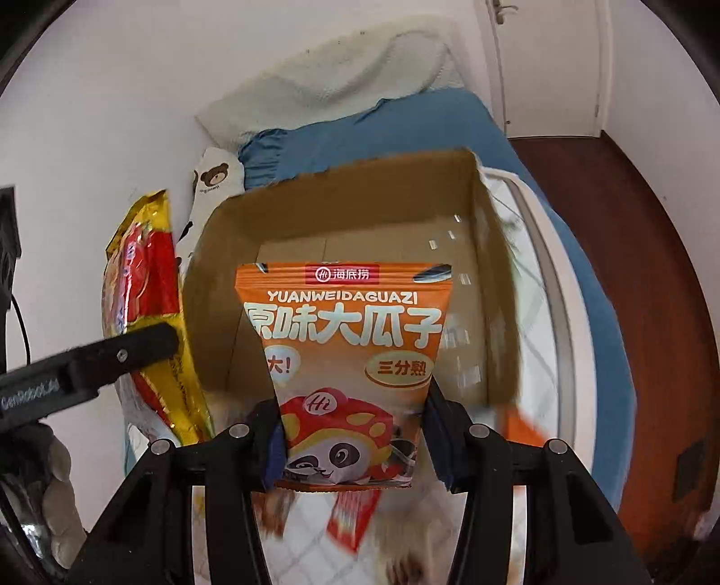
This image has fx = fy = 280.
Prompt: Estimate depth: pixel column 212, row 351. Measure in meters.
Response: 0.321

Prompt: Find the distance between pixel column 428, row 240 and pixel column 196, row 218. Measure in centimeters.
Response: 124.8

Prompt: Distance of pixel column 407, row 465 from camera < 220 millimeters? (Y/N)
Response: Y

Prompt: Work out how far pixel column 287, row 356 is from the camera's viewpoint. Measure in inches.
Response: 3.4

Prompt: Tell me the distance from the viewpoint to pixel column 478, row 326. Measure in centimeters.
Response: 25.4

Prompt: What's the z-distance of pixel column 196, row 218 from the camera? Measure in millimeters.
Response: 1142

